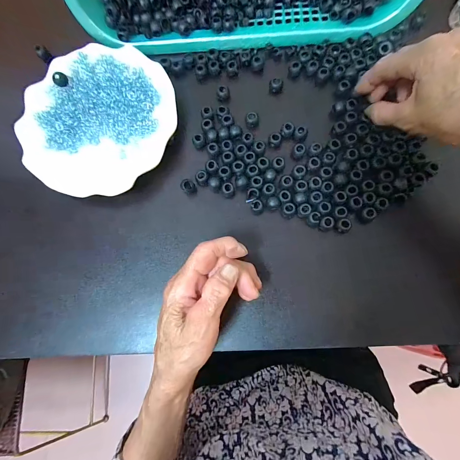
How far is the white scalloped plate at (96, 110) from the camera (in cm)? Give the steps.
Opposite edges: (14, 124), (177, 124)
True size ≈ 19.0 cm
Apparent size = 177 - 14 = 163 px
Focal length ≈ 260 px
Distance = focal length × true size / apparent size = 260 × 19.0 / 163 = 30.3 cm
